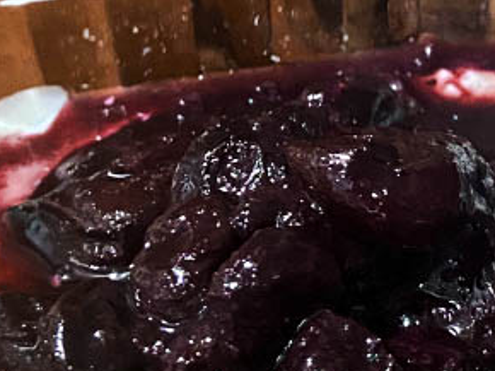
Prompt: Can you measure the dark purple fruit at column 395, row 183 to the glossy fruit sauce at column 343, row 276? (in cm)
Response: 1.1 centimeters

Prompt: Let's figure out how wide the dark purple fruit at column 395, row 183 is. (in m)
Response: 0.012 meters

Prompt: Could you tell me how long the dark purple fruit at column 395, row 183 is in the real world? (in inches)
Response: 0.8 inches

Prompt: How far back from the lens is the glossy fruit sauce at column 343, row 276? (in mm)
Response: 222 millimeters

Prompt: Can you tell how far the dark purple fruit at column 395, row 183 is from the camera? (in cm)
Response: 22.4 centimeters

